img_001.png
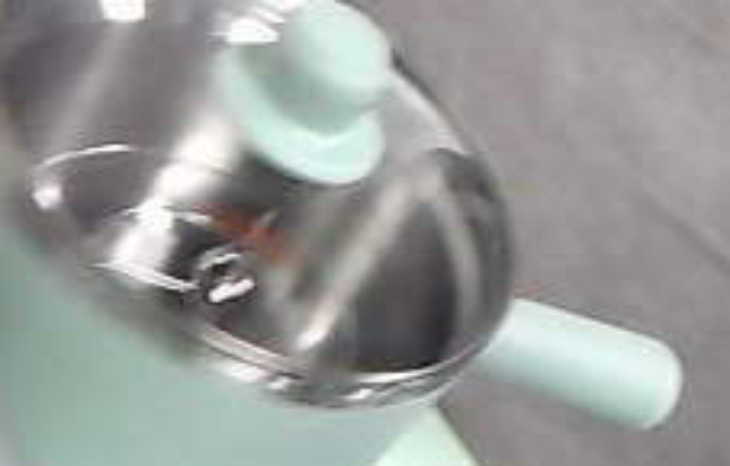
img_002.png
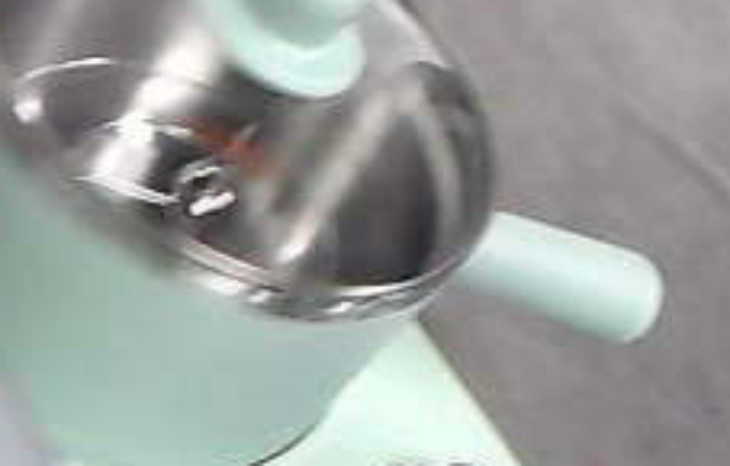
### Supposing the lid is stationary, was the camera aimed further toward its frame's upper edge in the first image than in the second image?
yes

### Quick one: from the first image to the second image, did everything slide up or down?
up

